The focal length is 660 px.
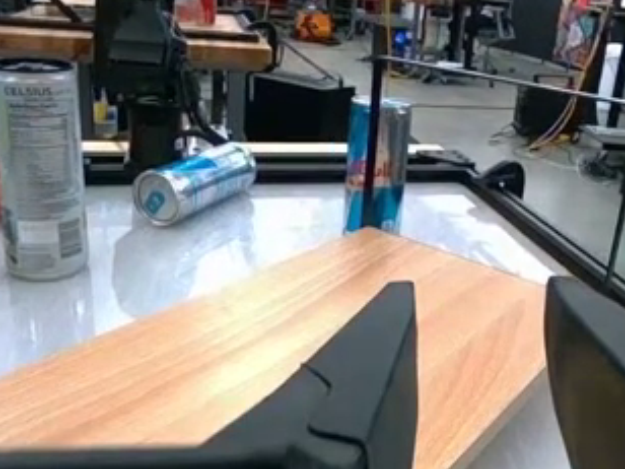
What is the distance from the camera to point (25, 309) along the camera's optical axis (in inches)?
18.87

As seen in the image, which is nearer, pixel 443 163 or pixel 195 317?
pixel 195 317

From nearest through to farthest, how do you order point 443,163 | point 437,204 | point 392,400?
point 392,400 < point 437,204 < point 443,163

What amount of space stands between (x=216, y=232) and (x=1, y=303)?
0.617 feet

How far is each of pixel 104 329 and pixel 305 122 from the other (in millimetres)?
2064

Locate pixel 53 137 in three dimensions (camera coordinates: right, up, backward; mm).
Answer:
(-177, 68, -488)

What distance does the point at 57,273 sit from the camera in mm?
524

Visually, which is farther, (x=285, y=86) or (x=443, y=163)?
(x=285, y=86)

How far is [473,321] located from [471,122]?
4429 mm

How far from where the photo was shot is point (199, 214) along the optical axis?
0.662 m

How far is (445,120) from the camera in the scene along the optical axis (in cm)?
460.7

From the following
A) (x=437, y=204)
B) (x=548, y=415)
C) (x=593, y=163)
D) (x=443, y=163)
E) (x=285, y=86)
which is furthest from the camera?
(x=593, y=163)

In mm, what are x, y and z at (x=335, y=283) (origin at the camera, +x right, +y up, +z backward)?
(16, -31, -428)

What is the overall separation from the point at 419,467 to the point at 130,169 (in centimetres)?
55.1

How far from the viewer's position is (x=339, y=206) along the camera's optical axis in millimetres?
706

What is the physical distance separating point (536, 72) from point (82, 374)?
4.372m

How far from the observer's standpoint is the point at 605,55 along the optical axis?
3491 millimetres

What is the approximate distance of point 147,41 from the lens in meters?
0.650

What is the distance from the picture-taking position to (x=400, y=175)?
0.574 metres

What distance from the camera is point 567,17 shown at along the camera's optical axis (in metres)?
3.885

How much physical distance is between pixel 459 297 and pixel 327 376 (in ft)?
1.156

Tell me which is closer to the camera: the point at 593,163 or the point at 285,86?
the point at 285,86

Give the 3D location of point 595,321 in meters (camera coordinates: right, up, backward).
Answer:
(0.039, -0.012, -0.087)
